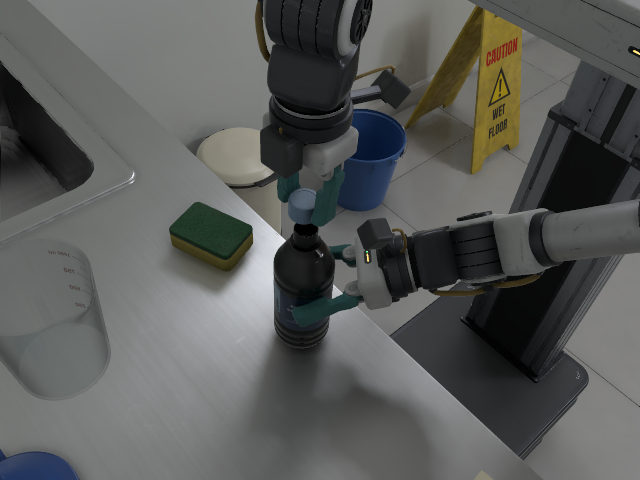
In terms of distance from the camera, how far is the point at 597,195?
1093mm

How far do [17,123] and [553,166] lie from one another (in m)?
1.022

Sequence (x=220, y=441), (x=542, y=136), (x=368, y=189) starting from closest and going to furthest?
1. (x=220, y=441)
2. (x=542, y=136)
3. (x=368, y=189)

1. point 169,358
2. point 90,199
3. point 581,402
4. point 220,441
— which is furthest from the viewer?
point 581,402

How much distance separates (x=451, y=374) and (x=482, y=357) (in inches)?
3.83

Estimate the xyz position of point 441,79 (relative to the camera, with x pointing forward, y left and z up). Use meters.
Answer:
(2.301, -0.456, 0.603)

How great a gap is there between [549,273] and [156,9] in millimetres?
1119

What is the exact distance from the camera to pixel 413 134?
8.102ft

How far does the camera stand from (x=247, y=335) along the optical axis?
2.410 ft

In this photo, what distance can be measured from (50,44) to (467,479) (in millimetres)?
1017

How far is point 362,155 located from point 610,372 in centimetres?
108.2

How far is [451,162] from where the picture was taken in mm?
2367

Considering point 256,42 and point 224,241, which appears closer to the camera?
point 224,241

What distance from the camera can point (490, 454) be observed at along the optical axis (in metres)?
0.652

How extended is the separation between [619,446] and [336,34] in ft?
5.247

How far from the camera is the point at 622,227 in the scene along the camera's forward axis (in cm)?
51.4

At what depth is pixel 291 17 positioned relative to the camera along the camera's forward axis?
0.418m

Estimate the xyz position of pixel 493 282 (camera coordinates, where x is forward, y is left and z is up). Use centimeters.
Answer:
(62.2, -17.6, -4.3)

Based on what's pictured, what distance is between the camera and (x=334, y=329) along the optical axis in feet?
2.450

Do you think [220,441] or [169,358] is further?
[169,358]

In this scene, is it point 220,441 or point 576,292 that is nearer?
point 220,441

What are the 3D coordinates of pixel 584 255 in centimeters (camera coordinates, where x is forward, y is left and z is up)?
(54.9, -23.7, -1.4)

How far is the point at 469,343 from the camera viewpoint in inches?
60.20
